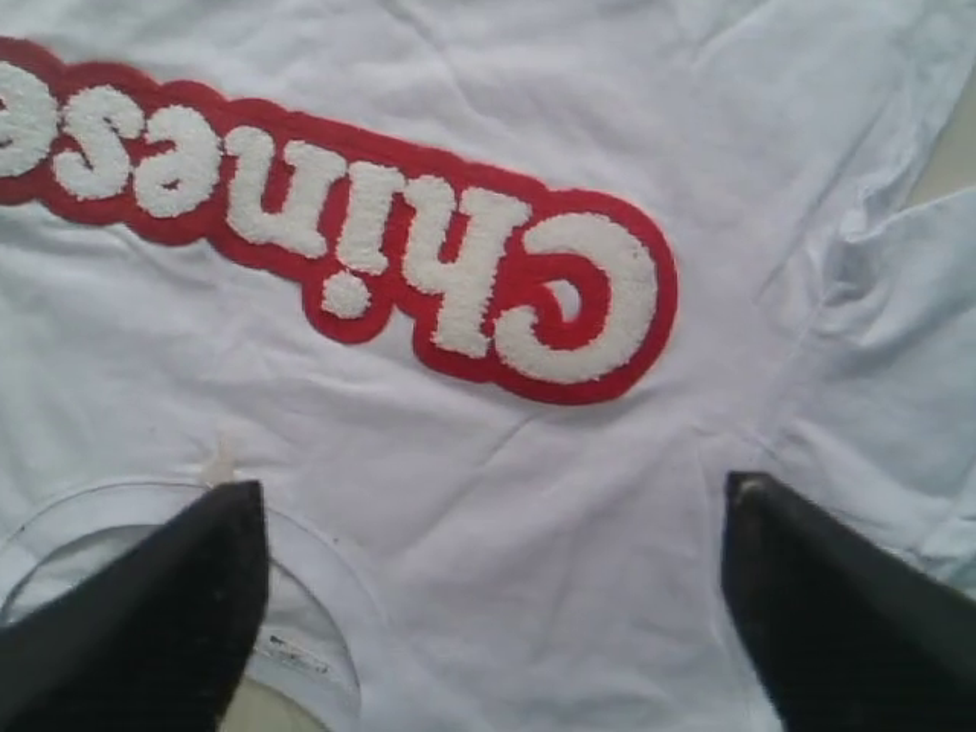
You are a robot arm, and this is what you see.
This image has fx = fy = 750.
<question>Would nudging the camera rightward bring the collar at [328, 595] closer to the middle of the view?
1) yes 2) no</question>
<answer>2</answer>
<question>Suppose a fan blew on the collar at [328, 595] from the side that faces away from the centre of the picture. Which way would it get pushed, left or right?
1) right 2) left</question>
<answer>1</answer>
